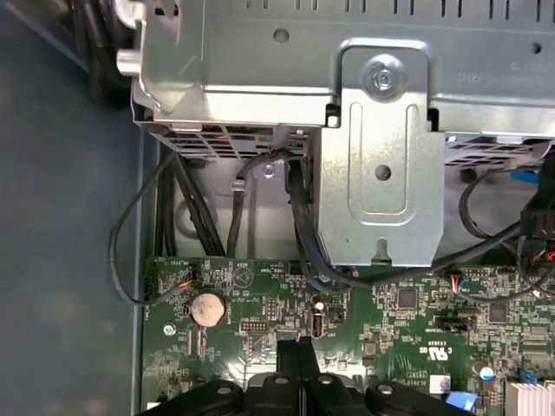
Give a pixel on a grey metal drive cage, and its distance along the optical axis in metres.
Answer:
(373, 173), 0.131 metres

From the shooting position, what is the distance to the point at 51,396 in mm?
127

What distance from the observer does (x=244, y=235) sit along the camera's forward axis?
0.226 meters

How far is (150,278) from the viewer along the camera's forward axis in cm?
20.4

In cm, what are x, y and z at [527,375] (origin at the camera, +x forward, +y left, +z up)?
(20.6, -15.2, -9.9)

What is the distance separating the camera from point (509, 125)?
13.5cm

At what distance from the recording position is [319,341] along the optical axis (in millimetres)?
211

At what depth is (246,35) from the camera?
5.13 inches

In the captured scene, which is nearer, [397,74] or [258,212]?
[397,74]

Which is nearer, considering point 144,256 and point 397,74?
point 397,74

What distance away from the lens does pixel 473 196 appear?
22.8 centimetres

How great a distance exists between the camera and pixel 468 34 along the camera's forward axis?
0.132 m

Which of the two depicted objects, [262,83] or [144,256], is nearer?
[262,83]

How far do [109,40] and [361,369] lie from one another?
0.699 feet

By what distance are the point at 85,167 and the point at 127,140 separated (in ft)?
0.140

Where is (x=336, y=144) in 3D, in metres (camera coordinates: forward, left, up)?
(0.131, -0.023, 0.026)

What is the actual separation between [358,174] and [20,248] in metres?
0.119

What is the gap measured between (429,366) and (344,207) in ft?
0.476
